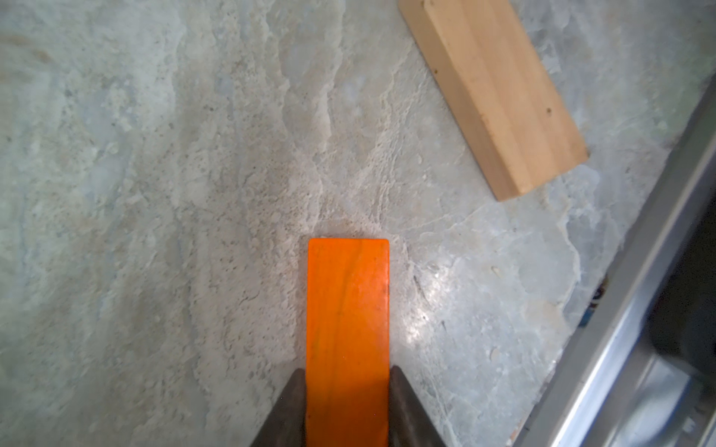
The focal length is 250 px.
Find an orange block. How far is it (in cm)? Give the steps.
Pixel: (346, 325)
Opposite edges: (307, 342), (388, 342)
Span in the image = 388 - 307 = 81 px
Physical span ≈ 2.8 cm
Depth = focal length × physical span / span in the image = 250 × 2.8 / 81 = 8.6 cm
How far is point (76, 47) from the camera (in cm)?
10.2
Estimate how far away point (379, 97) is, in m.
0.105
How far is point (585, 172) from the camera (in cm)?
10.8
